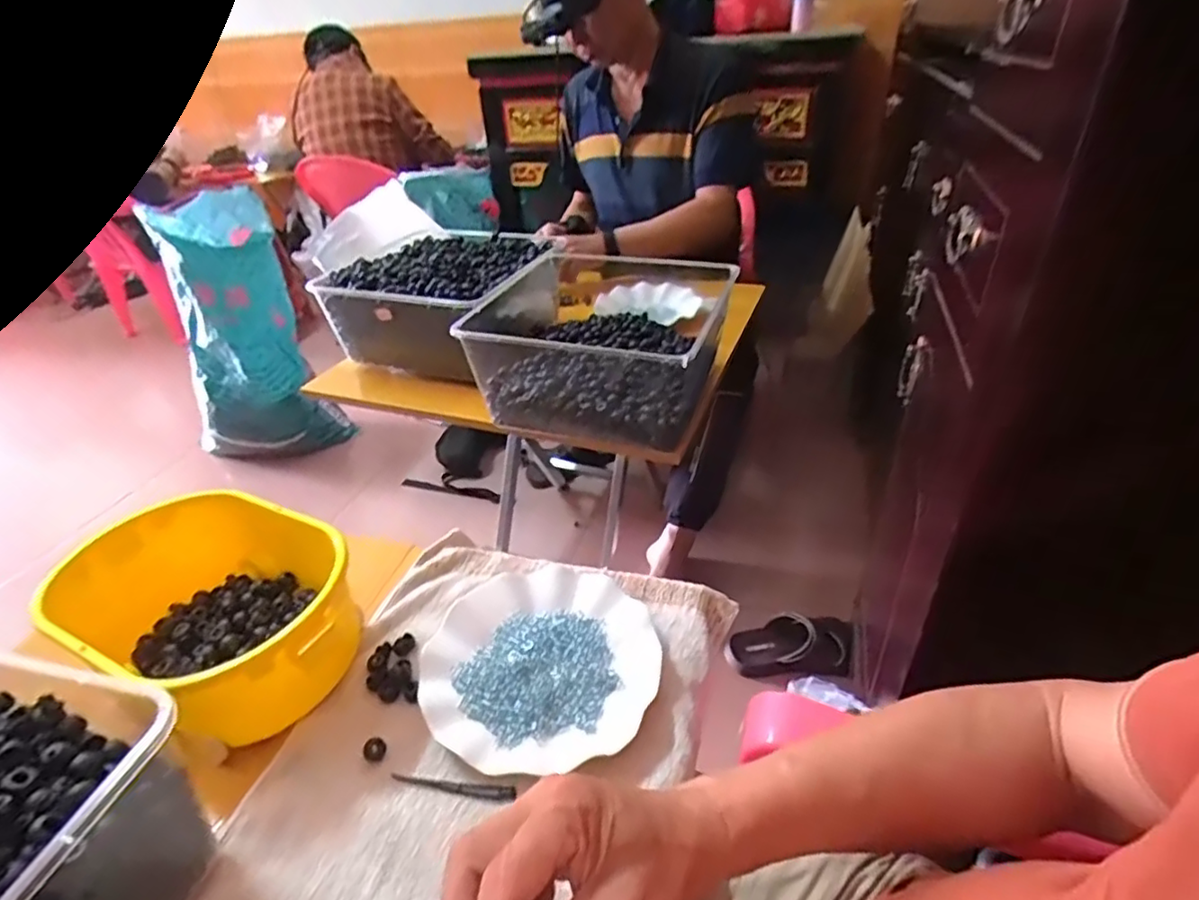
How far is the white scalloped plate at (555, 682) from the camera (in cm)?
49.9
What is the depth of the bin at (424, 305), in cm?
98.3
